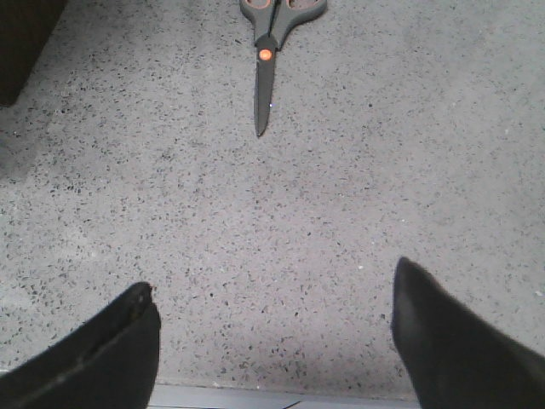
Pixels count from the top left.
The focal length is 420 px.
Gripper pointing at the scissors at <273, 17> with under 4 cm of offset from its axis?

no

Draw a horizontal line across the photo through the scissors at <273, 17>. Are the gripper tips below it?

Yes.

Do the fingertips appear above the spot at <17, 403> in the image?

Yes.

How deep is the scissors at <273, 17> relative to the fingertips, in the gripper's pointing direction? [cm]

Moving straight along its axis, the tool tip reaches the level of the scissors at <273, 17> after 31.1 cm.

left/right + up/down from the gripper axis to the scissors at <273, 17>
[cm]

The sideways and vertical offset from the gripper's axis to the scissors at <273, 17> is 0.2 cm to the left and 8.7 cm up.

